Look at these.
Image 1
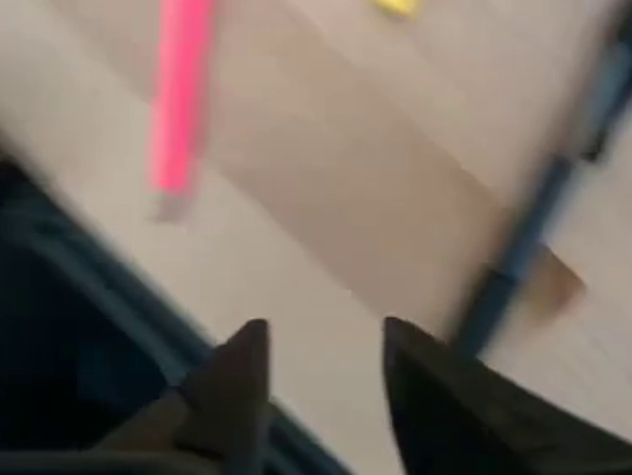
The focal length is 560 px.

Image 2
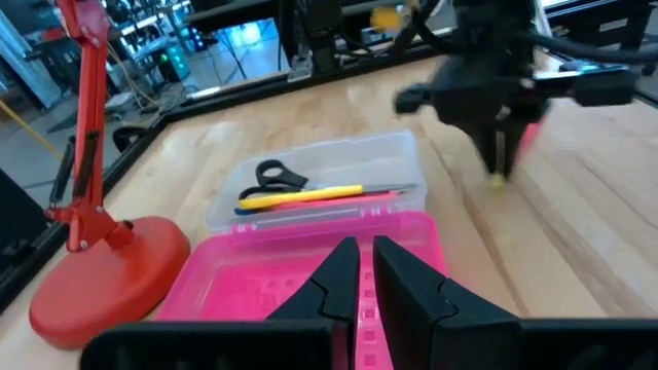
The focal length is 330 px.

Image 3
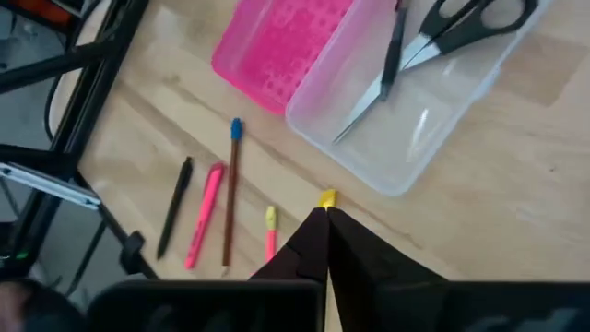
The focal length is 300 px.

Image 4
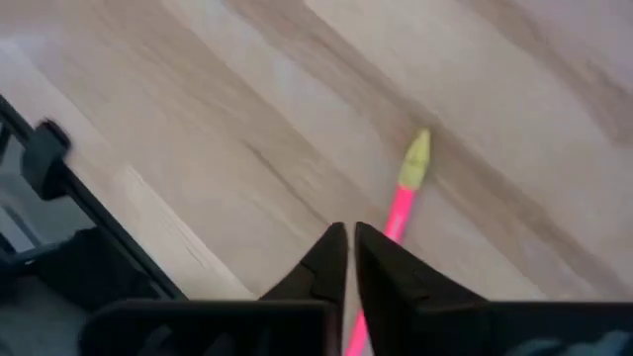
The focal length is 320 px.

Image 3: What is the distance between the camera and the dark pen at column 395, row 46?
approx. 27.6 centimeters
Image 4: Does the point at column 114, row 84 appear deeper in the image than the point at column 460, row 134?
yes
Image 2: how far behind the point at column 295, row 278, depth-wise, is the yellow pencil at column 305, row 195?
approx. 5.7 centimeters
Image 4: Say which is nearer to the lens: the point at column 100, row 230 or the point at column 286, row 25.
the point at column 286, row 25
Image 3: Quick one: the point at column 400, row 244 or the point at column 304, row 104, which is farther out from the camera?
the point at column 304, row 104
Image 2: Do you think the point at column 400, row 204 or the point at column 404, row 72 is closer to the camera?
the point at column 400, row 204
